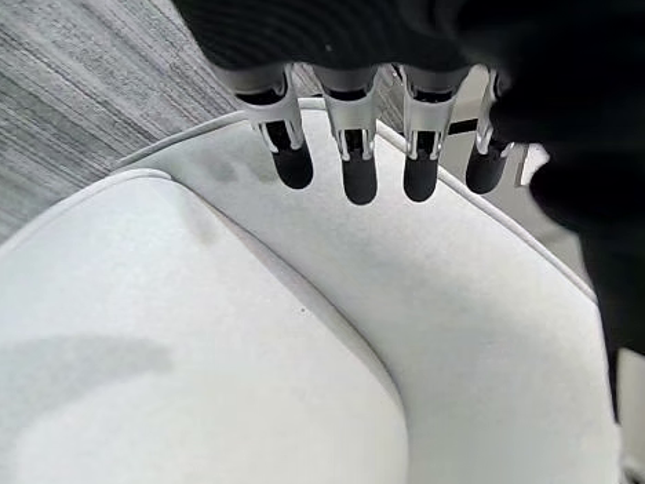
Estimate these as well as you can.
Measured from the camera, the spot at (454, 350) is 393 millimeters away.
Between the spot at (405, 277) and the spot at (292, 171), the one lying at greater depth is the spot at (405, 277).
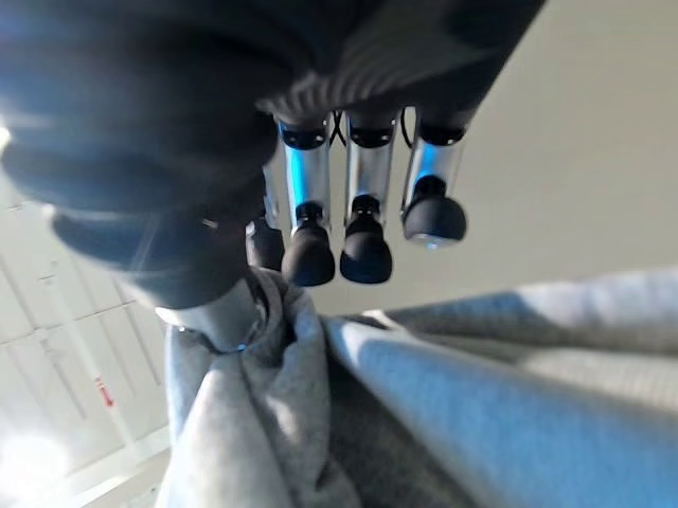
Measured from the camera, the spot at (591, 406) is 64 millimeters away.
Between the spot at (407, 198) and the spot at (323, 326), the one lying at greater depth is the spot at (407, 198).
